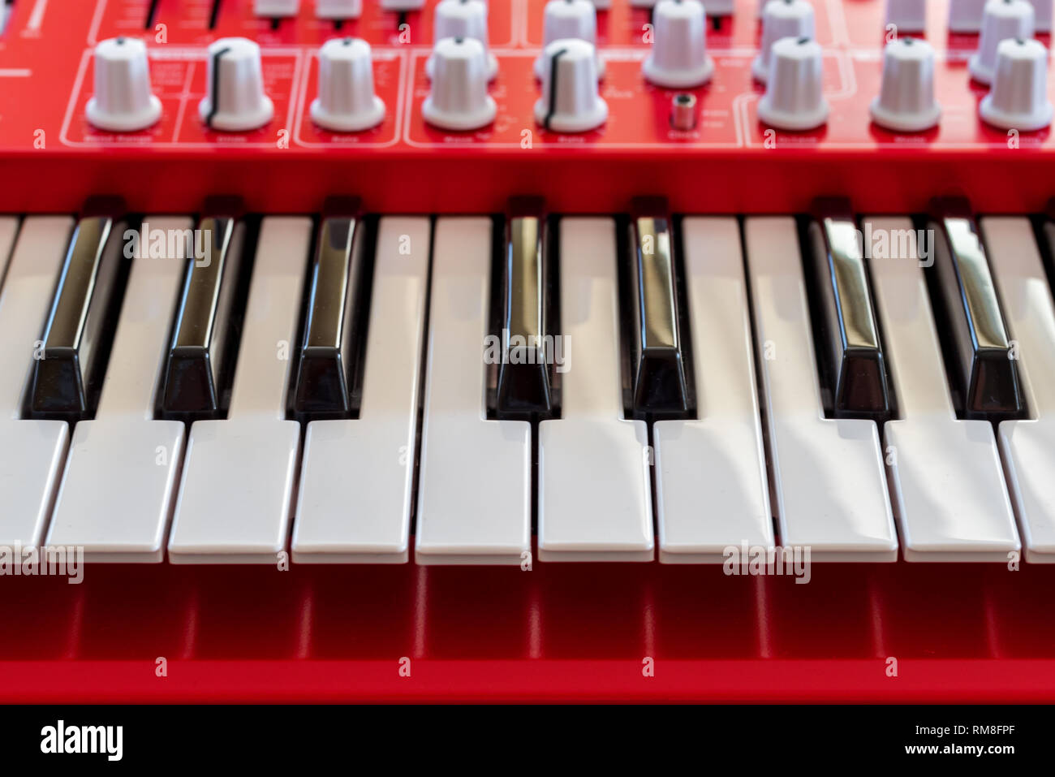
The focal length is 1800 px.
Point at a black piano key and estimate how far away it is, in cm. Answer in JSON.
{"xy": [80, 317], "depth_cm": 34.8}
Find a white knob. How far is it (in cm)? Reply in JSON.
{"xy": [122, 88], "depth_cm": 36.5}
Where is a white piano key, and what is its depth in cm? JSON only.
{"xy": [728, 414], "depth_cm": 33.4}
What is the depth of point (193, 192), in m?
0.378
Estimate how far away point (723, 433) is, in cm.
33.0
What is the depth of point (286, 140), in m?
0.369
